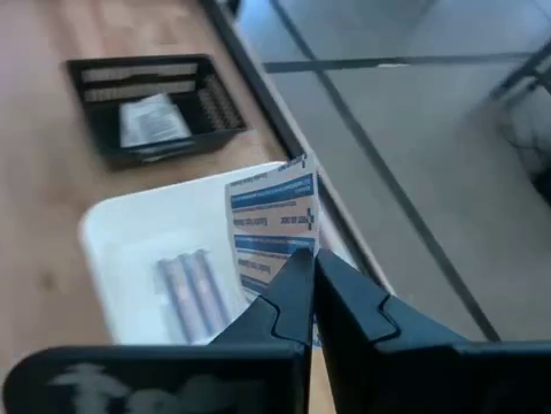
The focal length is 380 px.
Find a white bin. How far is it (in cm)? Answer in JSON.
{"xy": [138, 259], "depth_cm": 33.7}
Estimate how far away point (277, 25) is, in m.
2.10
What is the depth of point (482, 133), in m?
2.40
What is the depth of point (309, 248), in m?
0.11
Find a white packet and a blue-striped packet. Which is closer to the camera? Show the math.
White packet: pixel (150, 119), depth ~ 39.7 cm
Blue-striped packet: pixel (272, 230), depth ~ 13.8 cm
Compare the depths: 13.8 < 39.7
Closer: blue-striped packet
